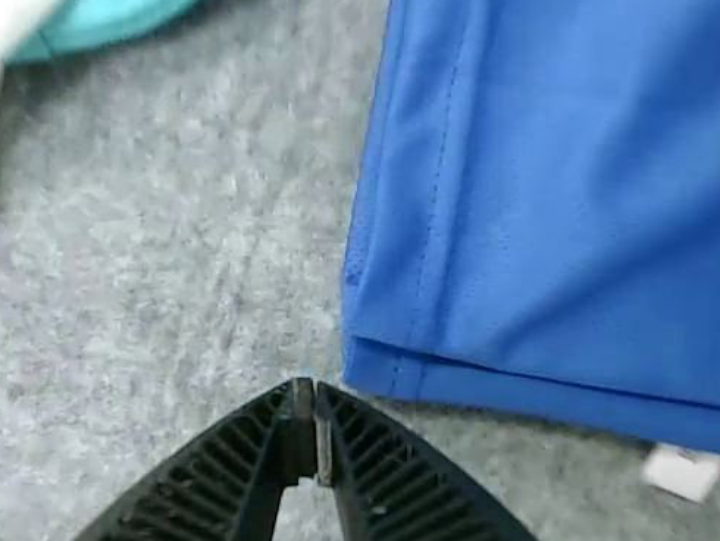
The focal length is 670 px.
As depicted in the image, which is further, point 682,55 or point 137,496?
point 682,55

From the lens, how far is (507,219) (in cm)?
13.8

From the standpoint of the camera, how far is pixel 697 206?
0.135 m

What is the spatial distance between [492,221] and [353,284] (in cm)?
3.2

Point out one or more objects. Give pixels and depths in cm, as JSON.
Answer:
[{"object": "small white tag", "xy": [685, 472], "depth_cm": 14.5}]

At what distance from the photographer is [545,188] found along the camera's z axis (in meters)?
0.137

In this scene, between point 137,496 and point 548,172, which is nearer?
point 137,496

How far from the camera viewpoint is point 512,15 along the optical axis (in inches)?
5.50

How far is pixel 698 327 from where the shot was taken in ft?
0.450

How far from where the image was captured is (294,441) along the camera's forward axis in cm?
11.7

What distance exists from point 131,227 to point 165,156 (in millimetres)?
18

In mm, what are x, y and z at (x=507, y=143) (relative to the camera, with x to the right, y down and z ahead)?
(30, -26, 139)

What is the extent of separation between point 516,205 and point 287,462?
0.068 metres

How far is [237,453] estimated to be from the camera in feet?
0.356

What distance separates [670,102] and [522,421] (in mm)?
72

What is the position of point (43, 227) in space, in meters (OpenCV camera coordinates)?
(-0.074, -0.010, 0.154)

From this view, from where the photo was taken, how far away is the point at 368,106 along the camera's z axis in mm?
149
